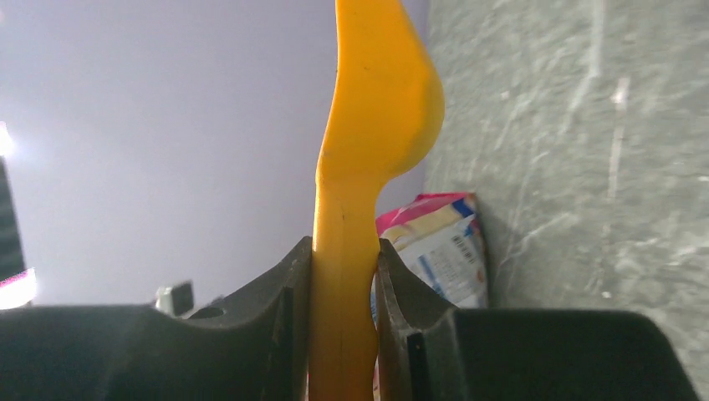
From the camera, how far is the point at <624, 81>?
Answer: 27.6 centimeters
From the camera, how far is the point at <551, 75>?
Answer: 36.1 centimeters
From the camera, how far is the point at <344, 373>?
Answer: 10.6 centimeters
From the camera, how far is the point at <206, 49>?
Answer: 73.6 centimeters
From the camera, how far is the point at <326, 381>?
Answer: 10.5 centimeters
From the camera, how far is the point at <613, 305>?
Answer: 29.4 centimeters
